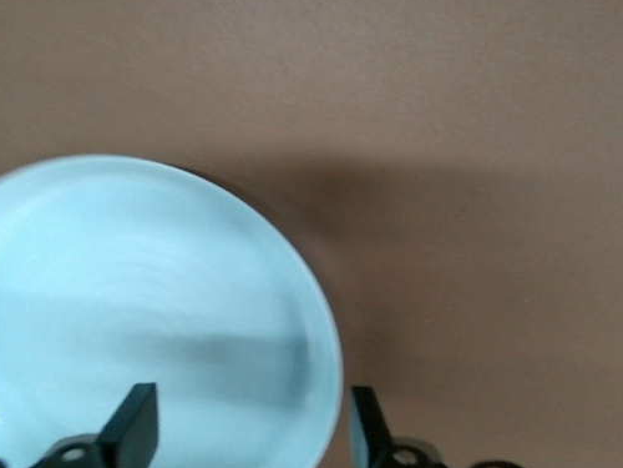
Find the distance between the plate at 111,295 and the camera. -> 0.21m
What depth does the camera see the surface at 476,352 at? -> 0.21m
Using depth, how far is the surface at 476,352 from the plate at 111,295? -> 0.16m
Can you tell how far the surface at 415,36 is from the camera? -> 0.18m
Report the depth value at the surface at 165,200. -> 0.20m
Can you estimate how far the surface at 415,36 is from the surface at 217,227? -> 0.11m
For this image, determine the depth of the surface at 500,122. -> 0.19m
